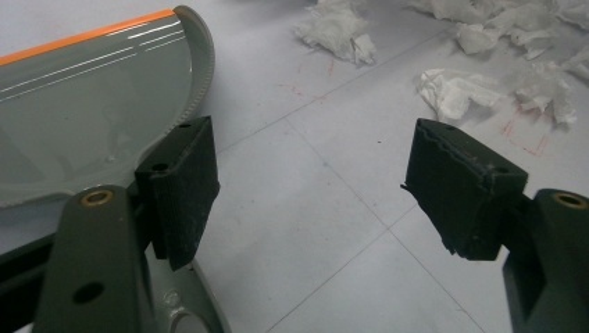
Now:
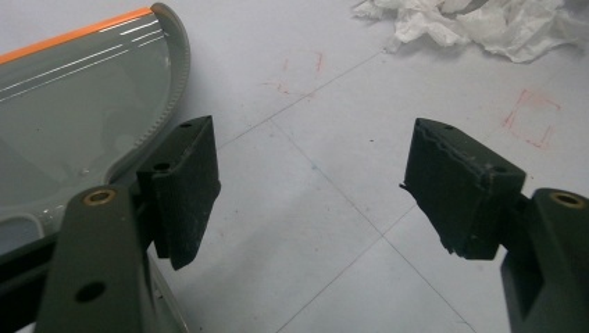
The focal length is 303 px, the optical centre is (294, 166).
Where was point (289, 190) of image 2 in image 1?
[302, 184]
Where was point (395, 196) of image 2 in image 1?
[400, 193]
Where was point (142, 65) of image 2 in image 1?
[165, 63]
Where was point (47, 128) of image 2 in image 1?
[76, 117]
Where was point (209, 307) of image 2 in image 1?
[226, 287]
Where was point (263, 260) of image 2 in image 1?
[277, 246]
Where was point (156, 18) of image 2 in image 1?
[178, 20]
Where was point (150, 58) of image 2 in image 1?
[173, 57]
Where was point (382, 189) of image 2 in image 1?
[388, 186]
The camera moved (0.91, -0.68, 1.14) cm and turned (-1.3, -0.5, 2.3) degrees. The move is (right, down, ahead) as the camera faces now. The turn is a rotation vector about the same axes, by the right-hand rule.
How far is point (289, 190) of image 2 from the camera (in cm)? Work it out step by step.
Same point in image 1: (302, 184)
Lens distortion: small
Without the rotation = (302, 184) rotated by (1.3, 0.5, -2.3) degrees = (305, 177)
Disparity in x = 305 - 289 = 16 px
Pixels from centre = 305 - 294 = 11 px
Depth = (focal length × move right - pixels from centre × move ahead) / disparity = (303 × 0.91 - 11 × 1.14) / 16 = (275.73 - 12.54) / 16 = 263.19 / 16 = 16.4 cm
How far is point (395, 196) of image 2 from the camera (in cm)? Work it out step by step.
Same point in image 1: (400, 193)
Lens distortion: small
Without the rotation = (400, 193) rotated by (1.3, 0.5, -2.3) degrees = (404, 182)
Disparity in y = 182 - 196 = -14 px
Pixels from centre = 182 - 166 = 16 px
Depth = (focal length × move down - pixels from centre × move ahead) / disparity = (303 × (-0.68) - 16 × 1.14) / (-14) = (-206.04 - 18.24) / (-14) = -224.28 / (-14) = 16.0 cm
